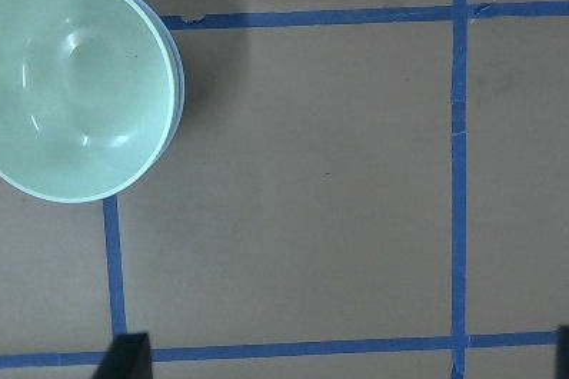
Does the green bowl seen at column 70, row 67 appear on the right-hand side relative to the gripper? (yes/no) no
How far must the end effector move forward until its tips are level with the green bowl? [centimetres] 29.1
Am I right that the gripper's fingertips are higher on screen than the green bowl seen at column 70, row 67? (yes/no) no
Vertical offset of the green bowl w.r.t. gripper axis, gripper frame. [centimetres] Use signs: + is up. 5.0
